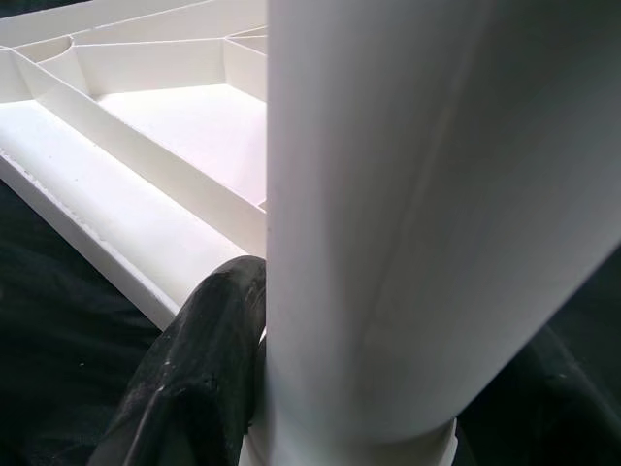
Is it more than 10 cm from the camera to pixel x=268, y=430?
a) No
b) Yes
a

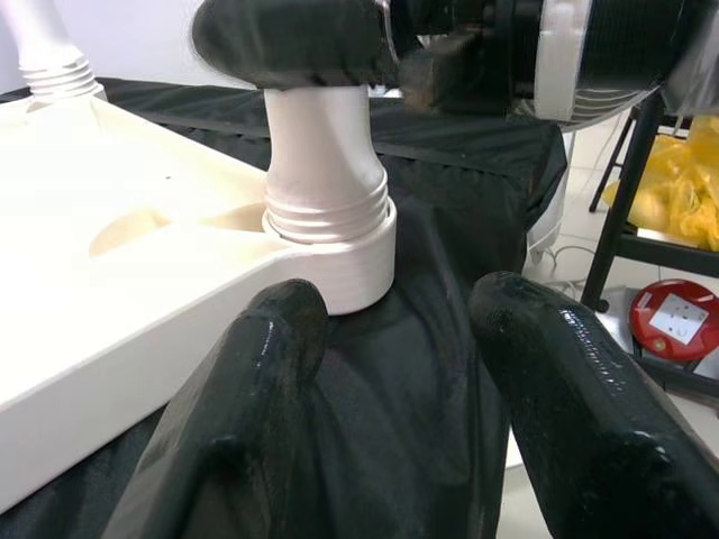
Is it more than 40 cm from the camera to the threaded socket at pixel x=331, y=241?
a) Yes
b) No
b

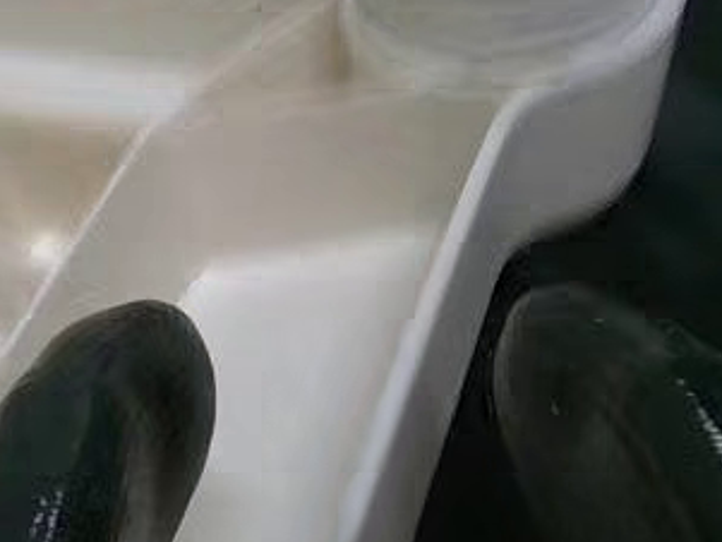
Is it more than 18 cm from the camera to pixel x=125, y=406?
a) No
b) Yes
a

